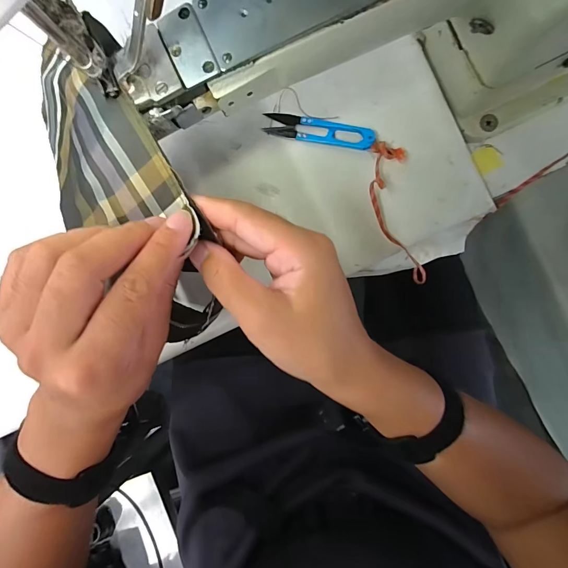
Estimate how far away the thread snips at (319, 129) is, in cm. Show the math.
Opposite edges: (264, 115), (377, 135)
True size ≈ 10.3 cm
Size in the image = √((377 − 264)² + (135 − 115)²) = 115 px
Focal length ≈ 340 px
Distance = focal length × true size ÷ size in the image = 340 × 10.3 ÷ 115 = 30.5 cm
